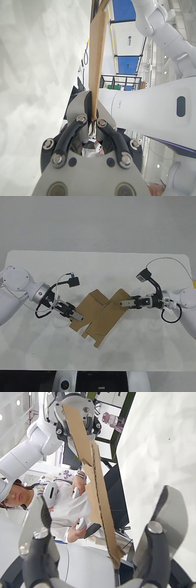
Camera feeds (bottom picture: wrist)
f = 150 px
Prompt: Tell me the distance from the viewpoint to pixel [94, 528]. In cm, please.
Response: 84.2 centimeters.

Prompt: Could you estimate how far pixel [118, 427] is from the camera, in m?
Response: 1.114 meters from the camera.

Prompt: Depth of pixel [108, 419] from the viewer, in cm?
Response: 109.6 centimeters.

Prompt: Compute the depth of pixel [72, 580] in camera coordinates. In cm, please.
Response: Its depth is about 43.2 centimeters.

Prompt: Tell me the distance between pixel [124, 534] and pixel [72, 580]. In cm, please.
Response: Close to 60.2 centimeters.

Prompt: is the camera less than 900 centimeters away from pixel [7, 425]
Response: Yep.

